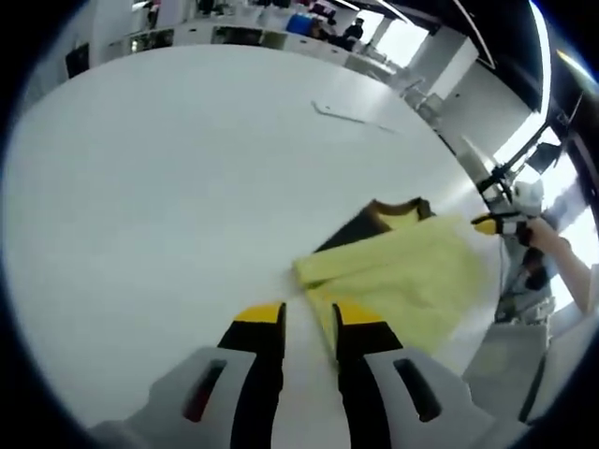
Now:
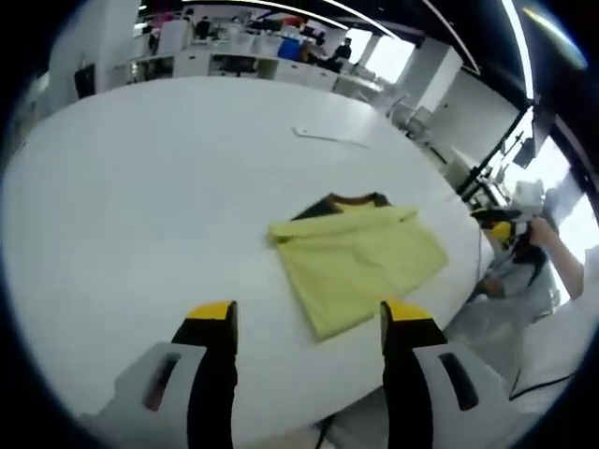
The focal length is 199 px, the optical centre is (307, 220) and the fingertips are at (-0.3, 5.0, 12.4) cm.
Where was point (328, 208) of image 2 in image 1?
[372, 222]
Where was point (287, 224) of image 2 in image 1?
[320, 256]
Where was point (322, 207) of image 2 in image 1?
[364, 221]
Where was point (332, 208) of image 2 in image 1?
[376, 222]
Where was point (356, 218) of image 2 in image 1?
[404, 237]
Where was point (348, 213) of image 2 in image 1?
[396, 231]
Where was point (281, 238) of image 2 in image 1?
[314, 282]
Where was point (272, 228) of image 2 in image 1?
[300, 268]
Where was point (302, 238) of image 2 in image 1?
[342, 278]
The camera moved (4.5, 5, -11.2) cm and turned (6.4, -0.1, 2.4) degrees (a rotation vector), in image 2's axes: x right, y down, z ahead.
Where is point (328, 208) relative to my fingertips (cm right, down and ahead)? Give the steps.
In image 1: (372, 222)
Lens distortion: small
Without the rotation = (372, 222) rotated by (-6.4, 0.1, -2.4) degrees = (373, 242)
Disparity in x = 373 - 328 = 45 px
Pixels from centre = 373 - 307 = 66 px
Depth = (focal length * move right - pixels from centre * move ahead) / disparity = (199 * 4.5 - 66 * (-11.2)) / 45 = (895.5 - (-739.2)) / 45 = 1634.7 / 45 = 36.3 cm
Right of the camera = (x - centre x) * depth / focal length = (328 - 307) * 36.3 / 199 = 3.8 cm
Down from the camera = (y - centre y) * depth / focal length = (208 - 220) * 36.3 / 199 = -2.2 cm
From the fingertips = (right, down, depth) - fingertips = (3.8, -2.2, 36.3) - (-0.3, 5.0, 12.4) = (4.1, -7.2, 23.9) cm
Between the fingers? no
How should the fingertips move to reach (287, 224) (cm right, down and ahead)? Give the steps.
In image 1: (320, 256)
Lens distortion: small
Without the rotation = (320, 256) rotated by (-6.4, 0.1, -2.4) degrees = (323, 279)
Disparity in y = 279 - 224 = 55 px
Pixels from centre = 279 - 220 = 59 px
Depth = (focal length * move down - pixels from centre * move ahead) / disparity = (199 * 5 - 59 * (-11.2)) / 55 = (995 - (-660.8)) / 55 = 1655.8 / 55 = 30.1 cm
Right of the camera = (x - centre x) * depth / focal length = (287 - 307) * 30.1 / 199 = -3.0 cm
Down from the camera = (y - centre y) * depth / focal length = (224 - 220) * 30.1 / 199 = 0.6 cm
From the fingertips = (right, down, depth) - fingertips = (-3.0, 0.6, 30.1) - (-0.3, 5.0, 12.4) = (-2.7, -4.4, 17.7) cm
Between the fingers? no
